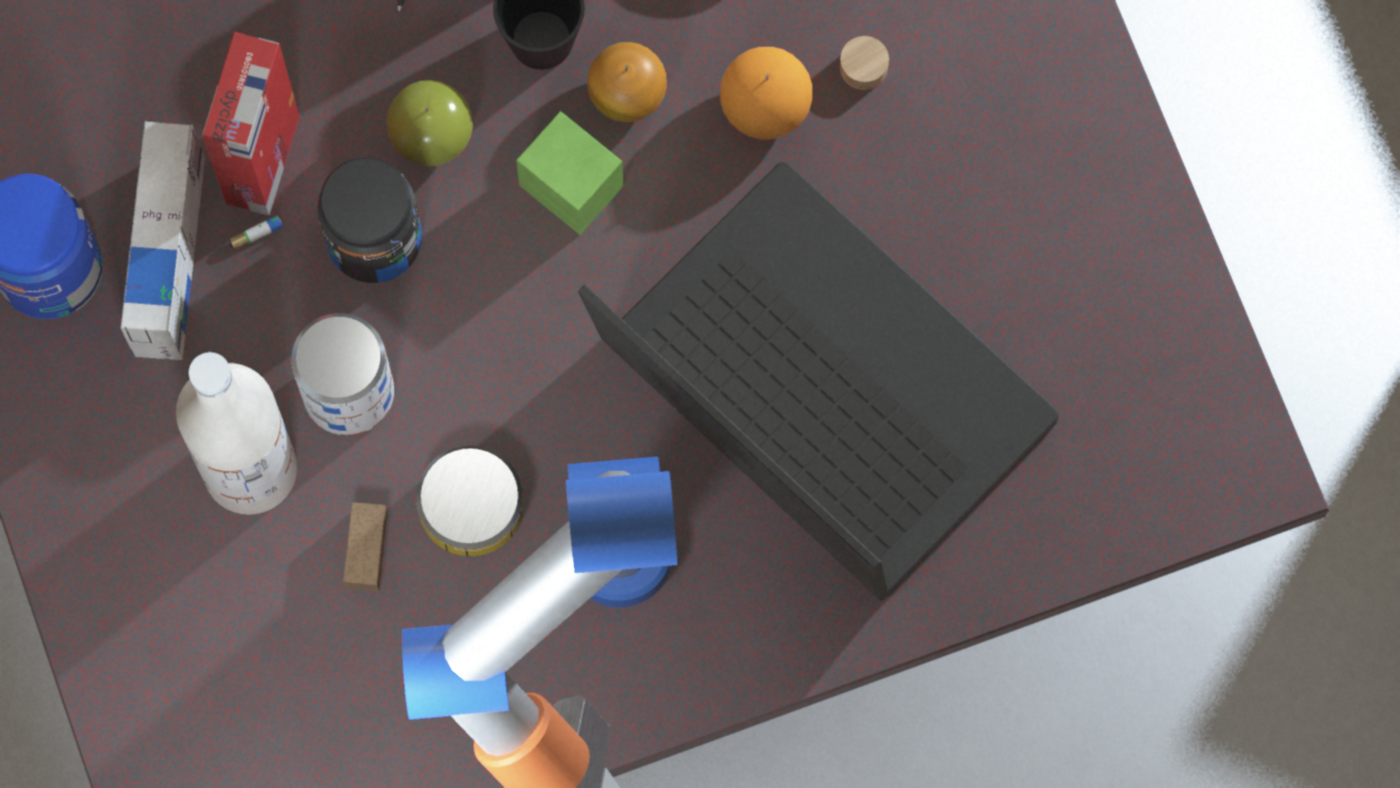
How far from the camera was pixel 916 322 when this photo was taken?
11.053 ft

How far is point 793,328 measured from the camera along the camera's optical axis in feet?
11.04

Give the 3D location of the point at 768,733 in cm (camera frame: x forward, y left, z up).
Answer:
(409.8, -6.8, -33.6)

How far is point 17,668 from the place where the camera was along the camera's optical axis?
4.11m

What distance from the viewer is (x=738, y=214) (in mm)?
3391

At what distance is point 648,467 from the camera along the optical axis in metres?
3.12

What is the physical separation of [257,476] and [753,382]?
414mm

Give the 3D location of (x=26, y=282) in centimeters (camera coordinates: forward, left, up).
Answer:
(327.0, 53.1, 8.8)

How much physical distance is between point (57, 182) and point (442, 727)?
557 mm

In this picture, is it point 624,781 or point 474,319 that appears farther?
point 624,781

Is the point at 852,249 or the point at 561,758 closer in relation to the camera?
the point at 561,758

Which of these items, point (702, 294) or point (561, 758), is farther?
point (702, 294)

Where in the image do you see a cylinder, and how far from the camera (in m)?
[864,62], 3.416 m

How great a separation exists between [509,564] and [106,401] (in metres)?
0.35

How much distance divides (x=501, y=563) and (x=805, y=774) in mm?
839

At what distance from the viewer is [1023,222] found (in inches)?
133.99

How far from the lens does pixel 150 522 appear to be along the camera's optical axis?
3335 mm

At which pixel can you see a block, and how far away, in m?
[570,173], 3.340 m

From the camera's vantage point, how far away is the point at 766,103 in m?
3.36
